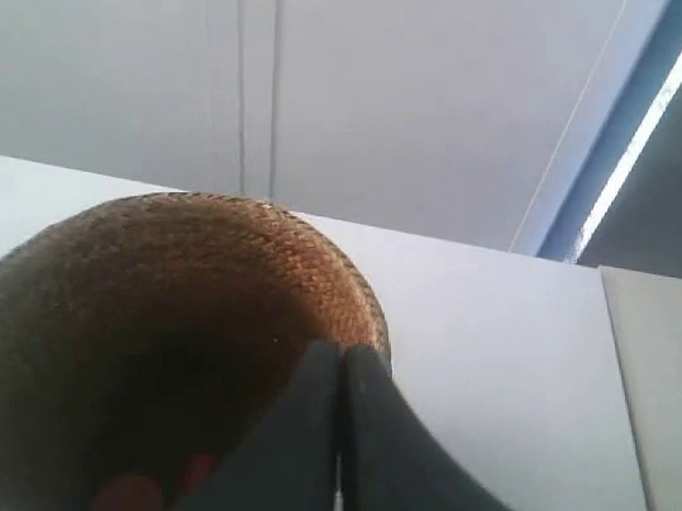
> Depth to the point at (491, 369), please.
665mm from the camera.
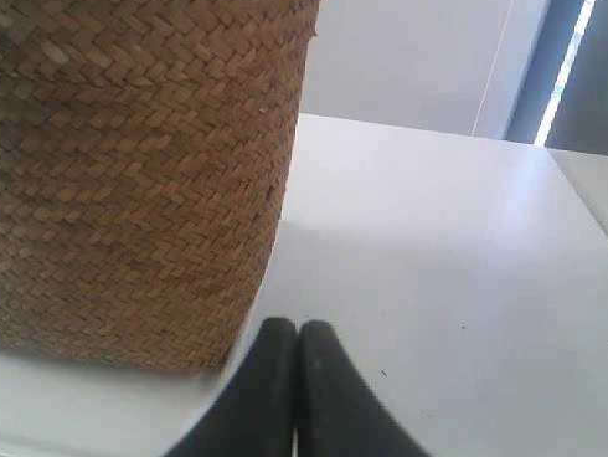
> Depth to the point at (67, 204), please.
274mm from the camera.
